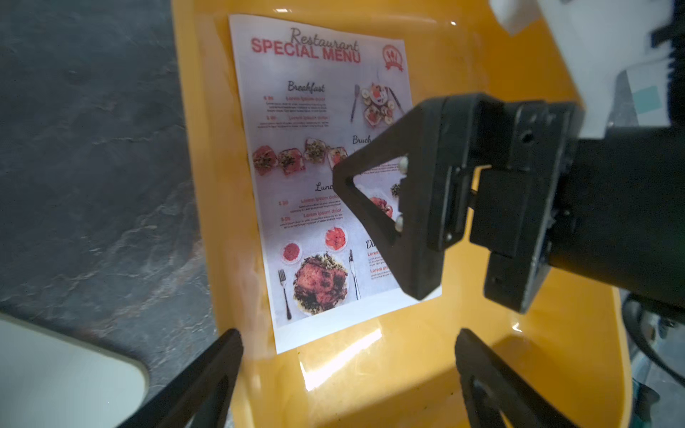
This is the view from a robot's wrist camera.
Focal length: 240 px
What distance is the spot at pixel column 284, row 172 from the camera at (centimeters)? No need to be exact. Spell it out.
=> seventeen centimetres
The spot at pixel column 250, row 356 vs the spot at pixel column 209, row 385: how much deeper into the scene is the first (centimeters)? No need to be exact. Spell it out.
=> four centimetres
Out of the spot at pixel column 376, row 112 and the spot at pixel column 292, row 373, which one is the farther away?
=> the spot at pixel column 376, row 112
Find the distance between the spot at pixel column 292, row 373 and the spot at pixel column 250, row 356. Report lengths in centimeters. No need to be exact. Spell it out.
=> seven centimetres
please estimate depth for the spot at pixel column 94, row 333
Report lengths in centimeters. No need to be exact. Spell it out.
=> fourteen centimetres
How far into the scene is the spot at pixel column 299, row 172, counting from the camera (centimeters)? No need to be exact. Spell it out.
=> eighteen centimetres
